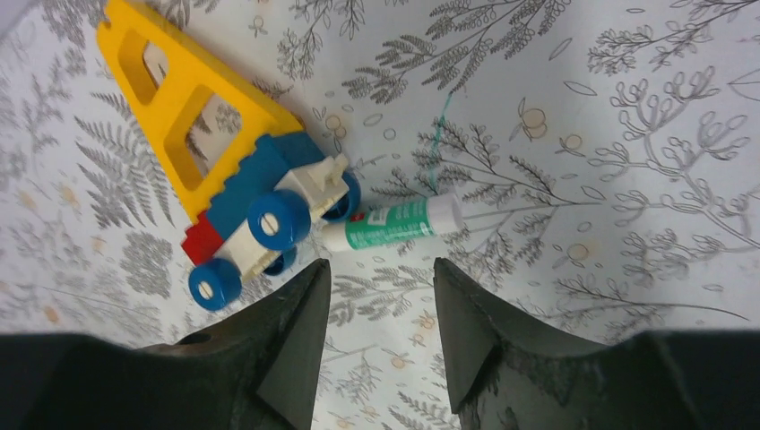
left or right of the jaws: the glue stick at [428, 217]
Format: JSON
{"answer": "right"}

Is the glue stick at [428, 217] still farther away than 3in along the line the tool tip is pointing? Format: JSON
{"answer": false}

